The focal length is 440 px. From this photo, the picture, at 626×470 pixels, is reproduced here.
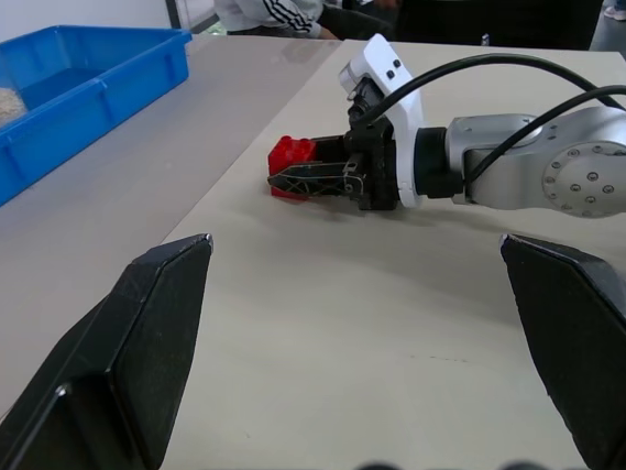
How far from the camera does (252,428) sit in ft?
0.696

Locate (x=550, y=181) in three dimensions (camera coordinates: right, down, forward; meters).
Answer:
(0.140, -0.032, 0.251)

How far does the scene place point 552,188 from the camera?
25.1 centimetres

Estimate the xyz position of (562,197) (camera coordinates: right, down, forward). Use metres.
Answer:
(0.147, -0.022, 0.252)

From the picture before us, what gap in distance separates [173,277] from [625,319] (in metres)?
0.073

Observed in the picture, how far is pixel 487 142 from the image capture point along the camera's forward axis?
10.53 inches

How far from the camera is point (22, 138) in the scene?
0.388 m

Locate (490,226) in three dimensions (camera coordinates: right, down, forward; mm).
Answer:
(129, -6, 315)

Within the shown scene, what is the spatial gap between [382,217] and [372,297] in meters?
0.082

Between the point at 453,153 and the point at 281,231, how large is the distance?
0.445 feet

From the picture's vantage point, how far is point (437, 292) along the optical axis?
0.272m

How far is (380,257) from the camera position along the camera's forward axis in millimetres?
301

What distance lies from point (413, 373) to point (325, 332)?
5.5 centimetres

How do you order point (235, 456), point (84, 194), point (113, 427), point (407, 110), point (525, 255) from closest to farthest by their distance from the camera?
1. point (113, 427)
2. point (525, 255)
3. point (235, 456)
4. point (407, 110)
5. point (84, 194)

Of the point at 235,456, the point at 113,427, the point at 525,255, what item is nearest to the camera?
the point at 113,427

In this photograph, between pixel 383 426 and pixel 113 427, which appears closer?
pixel 113 427

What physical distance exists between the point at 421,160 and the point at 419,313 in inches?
3.92

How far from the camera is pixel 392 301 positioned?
270mm

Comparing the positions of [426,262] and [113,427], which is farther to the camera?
[426,262]

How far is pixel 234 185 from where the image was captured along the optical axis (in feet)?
1.261

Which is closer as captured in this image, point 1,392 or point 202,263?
point 202,263

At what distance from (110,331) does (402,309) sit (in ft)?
0.717

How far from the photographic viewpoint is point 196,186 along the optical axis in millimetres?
390
